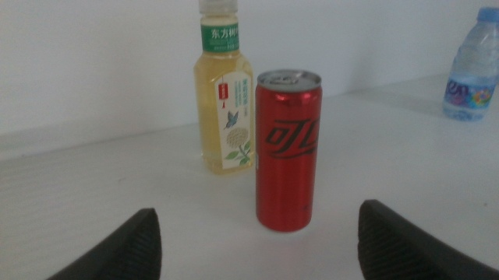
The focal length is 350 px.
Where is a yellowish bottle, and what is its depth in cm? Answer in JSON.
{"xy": [222, 68], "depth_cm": 37.2}
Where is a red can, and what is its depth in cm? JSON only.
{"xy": [288, 88], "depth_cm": 27.3}
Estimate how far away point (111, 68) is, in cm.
50.0
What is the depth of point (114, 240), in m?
0.093
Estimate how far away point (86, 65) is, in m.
0.485
